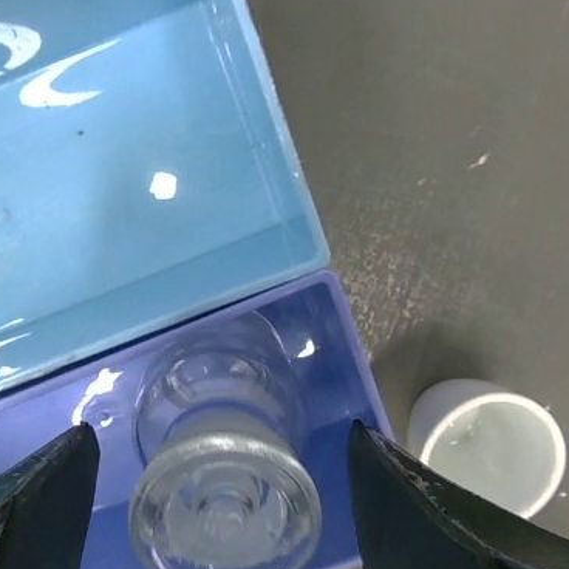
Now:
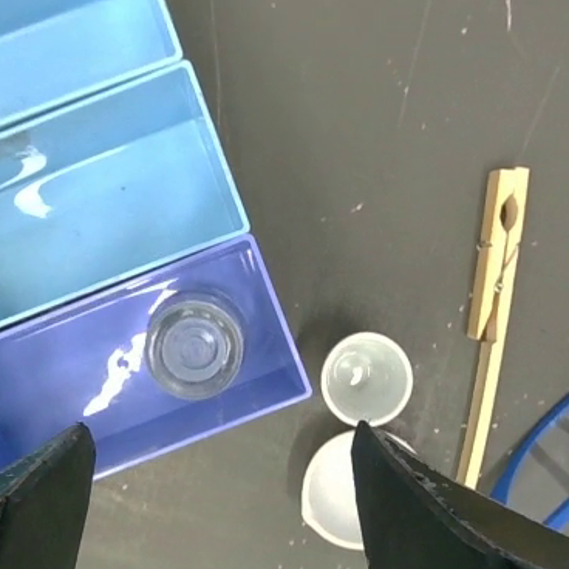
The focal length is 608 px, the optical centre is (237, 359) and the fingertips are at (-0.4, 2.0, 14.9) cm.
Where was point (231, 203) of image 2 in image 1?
[274, 163]
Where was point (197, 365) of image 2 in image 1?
[234, 554]
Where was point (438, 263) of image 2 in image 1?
out of view
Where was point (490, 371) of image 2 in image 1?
out of view
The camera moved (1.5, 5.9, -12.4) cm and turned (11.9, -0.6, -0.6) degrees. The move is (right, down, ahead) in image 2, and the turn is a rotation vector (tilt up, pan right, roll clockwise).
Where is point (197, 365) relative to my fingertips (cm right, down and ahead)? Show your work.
Same point in image 1: (234, 554)
Lens distortion: small
With the camera's turn undone = (234, 554) rotated by (-11.9, 0.6, 0.6) degrees = (237, 706)
Disparity in y = 706 − 365 = 341 px
Pixels from centre = 706 − 359 = 347 px
Depth = (focal length × move down − pixels from centre × move ahead) / disparity = (608 × 5.9 − 347 × (-12.4)) / 341 = (3587.2 − (-4302.8)) / 341 = 7890 / 341 = 23.1 cm
Right of the camera = (x − centre x) × depth / focal length = (197 − 237) × 23.1 / 608 = -1.5 cm
Down from the camera = (y − centre y) × depth / focal length = (365 − 359) × 23.1 / 608 = 0.2 cm
From the fingertips = (right, down, depth) − fingertips = (-1.5, 0.2, 23.1) − (-0.4, 2.0, 14.9) = (-1.1, -1.8, 8.2) cm
Between the fingers? no
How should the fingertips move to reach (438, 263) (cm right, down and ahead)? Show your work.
Same point in image 1: out of view, so can't triangulate
Depth by eye ≈ 32.7 cm
Right of the camera = (x − centre x) × depth / focal length = (438 − 237) × 32.7 / 608 = 10.8 cm
Down from the camera = (y − centre y) × depth / focal length = (263 − 359) × 32.7 / 608 = -5.2 cm
From the fingertips = (right, down, depth) − fingertips = (10.8, -5.2, 32.7) − (-0.4, 2.0, 14.9) = (11.2, -7.2, 17.8) cm
Between the fingers? no
